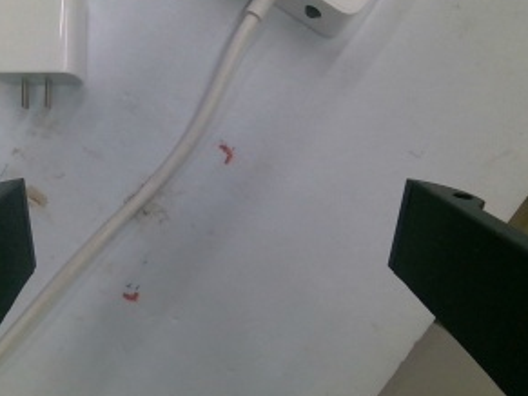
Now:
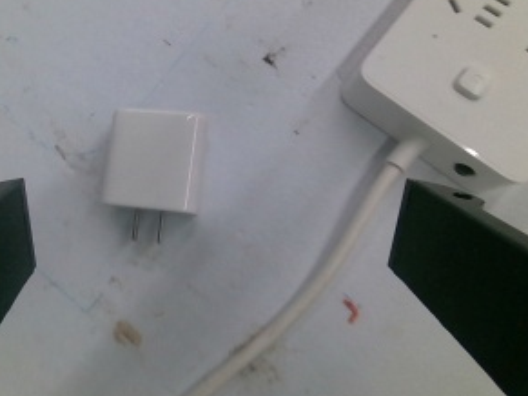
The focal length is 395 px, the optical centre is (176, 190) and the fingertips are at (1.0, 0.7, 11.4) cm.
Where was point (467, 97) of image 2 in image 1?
out of view
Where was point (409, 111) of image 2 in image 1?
out of view
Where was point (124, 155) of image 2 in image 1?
[3, 25]
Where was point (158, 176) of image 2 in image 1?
[37, 42]
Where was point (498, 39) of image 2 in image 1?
out of view
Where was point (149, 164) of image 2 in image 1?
[27, 31]
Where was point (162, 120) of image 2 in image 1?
out of view
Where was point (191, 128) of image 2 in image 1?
out of view
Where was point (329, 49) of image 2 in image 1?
out of view
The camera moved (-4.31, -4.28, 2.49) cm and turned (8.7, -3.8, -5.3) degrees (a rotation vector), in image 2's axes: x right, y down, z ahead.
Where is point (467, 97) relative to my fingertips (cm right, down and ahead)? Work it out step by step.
Match in image 1: out of view, so can't triangulate
Depth ≈ 17.1 cm
Right of the camera = (x − centre x) × depth ÷ focal length = (467 − 176) × 17.1 ÷ 395 = 12.6 cm
Down from the camera = (y − centre y) × depth ÷ focal length = (97 − 190) × 17.1 ÷ 395 = -4.0 cm
Offset = (right, down, depth) − fingertips = (12.6, -4.0, 17.1) − (1.0, 0.7, 11.4) = (11.6, -4.7, 5.7) cm
Would closing now pinch that exact spot? no
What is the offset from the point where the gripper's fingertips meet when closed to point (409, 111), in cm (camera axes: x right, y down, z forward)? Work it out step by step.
Match in image 1: out of view, so can't triangulate
Depth ≈ 17.4 cm
Right of the camera = (x − centre x) × depth ÷ focal length = (409 − 176) × 17.4 ÷ 395 = 10.3 cm
Down from the camera = (y − centre y) × depth ÷ focal length = (111 − 190) × 17.4 ÷ 395 = -3.5 cm
Offset = (right, down, depth) − fingertips = (10.3, -3.5, 17.4) − (1.0, 0.7, 11.4) = (9.3, -4.2, 6.0) cm
Would closing now pinch that exact spot? no
